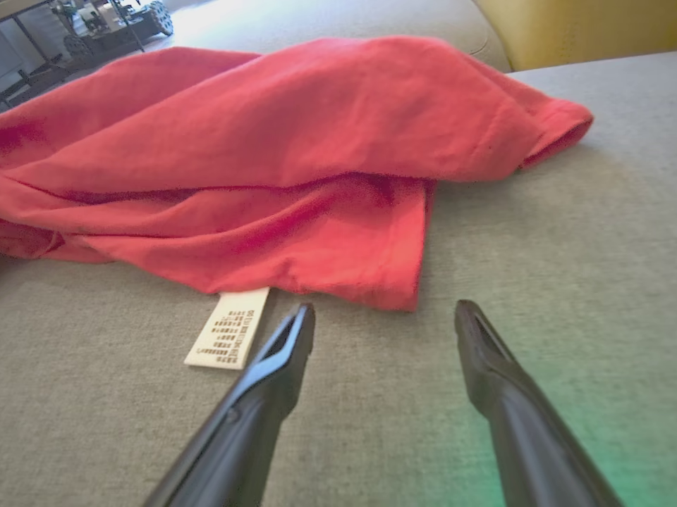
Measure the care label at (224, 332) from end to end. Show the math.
Actual size ~ 3.6 cm
Endpoints: (213, 367), (238, 292)
Apparent size = sqrt((238 - 213)**2 + (367 - 292)**2) = 79 px
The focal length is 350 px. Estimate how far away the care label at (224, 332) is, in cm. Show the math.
Depth = focal length * actual size / apparent size = 350 * 3.6 / 79 = 15.9 cm
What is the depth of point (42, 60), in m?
2.116
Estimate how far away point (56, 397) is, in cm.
15.0
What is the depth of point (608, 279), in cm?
15.0
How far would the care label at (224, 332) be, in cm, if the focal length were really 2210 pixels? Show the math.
Depth = focal length * actual size / apparent size = 2210 * 3.6 / 79 = 100.7 cm
